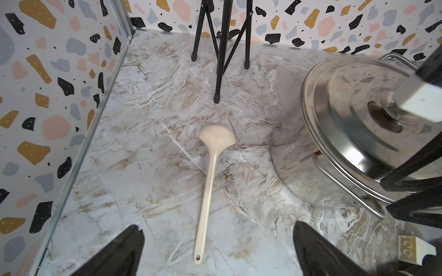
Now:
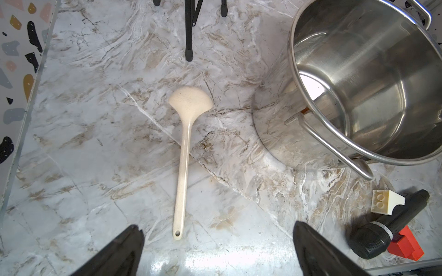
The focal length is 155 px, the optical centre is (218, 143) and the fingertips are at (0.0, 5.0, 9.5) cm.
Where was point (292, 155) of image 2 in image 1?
[309, 191]
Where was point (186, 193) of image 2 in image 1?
[208, 218]
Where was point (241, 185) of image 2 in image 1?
[259, 217]
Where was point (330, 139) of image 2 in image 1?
[343, 178]
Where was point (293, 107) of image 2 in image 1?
[309, 146]
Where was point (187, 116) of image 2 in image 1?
[214, 149]
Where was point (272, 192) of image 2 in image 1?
[290, 227]
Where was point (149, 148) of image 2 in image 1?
[178, 174]
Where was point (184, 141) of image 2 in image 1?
[210, 170]
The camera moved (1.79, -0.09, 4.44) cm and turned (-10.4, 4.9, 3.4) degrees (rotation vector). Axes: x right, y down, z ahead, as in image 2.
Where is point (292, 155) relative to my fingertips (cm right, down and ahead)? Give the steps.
Match in image 1: (309, 191)
Lens distortion: small
Without the rotation = (309, 191) rotated by (10.4, -4.9, -3.4) degrees = (291, 155)
Parallax in x = 291 − 292 = -1 px, too small to triangulate
Depth by eye ≈ 28.6 cm
Right of the camera ≈ 13.7 cm
Down from the camera ≈ 2.0 cm
From the fingertips = (right, down, depth) − fingertips = (13.7, 2.0, 28.6) − (0.0, 5.0, 9.5) = (13.7, -3.0, 19.1) cm
Between the fingers? no
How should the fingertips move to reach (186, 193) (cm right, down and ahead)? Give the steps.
Match in image 1: (208, 218)
Lens distortion: small
Without the rotation = (208, 218) rotated by (10.4, -4.9, -3.4) degrees = (199, 187)
Parallax in x = 199 − 186 = 13 px
Pixels from centre = 199 − 218 = -19 px
Depth = (focal length × move right − pixels from centre × move ahead) / parallax = (155 × 1.79 − (-19) × 4.44) / 13 = (277.45 − (-84.36)) / 13 = 361.81 / 13 = 27.8 cm
Right of the camera ≈ -5.8 cm
Down from the camera ≈ 8.3 cm
From the fingertips = (right, down, depth) − fingertips = (-5.8, 8.3, 27.8) − (0.0, 5.0, 9.5) = (-5.8, 3.3, 18.3) cm
Between the fingers? no
